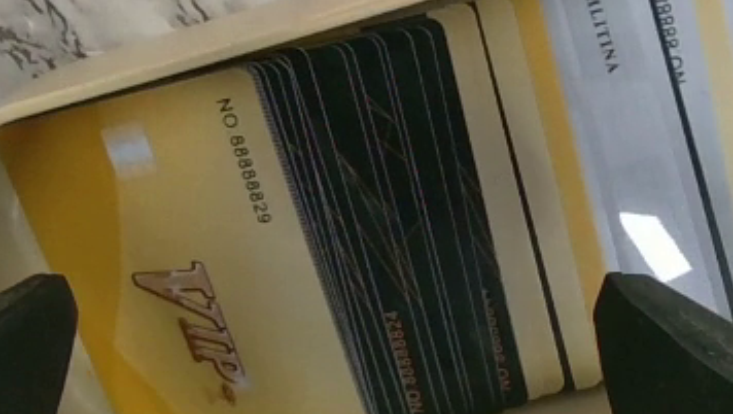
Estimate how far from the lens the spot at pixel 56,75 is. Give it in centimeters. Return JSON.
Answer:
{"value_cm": 16.4}
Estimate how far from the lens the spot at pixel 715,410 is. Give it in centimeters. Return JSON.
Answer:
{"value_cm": 10.3}
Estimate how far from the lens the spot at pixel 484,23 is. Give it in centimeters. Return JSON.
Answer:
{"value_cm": 16.2}
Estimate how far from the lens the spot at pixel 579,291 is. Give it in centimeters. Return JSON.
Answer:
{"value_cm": 18.0}
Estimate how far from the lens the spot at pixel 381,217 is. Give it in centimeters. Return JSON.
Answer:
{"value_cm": 17.2}
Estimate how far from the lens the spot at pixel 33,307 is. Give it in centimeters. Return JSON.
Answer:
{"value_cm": 13.0}
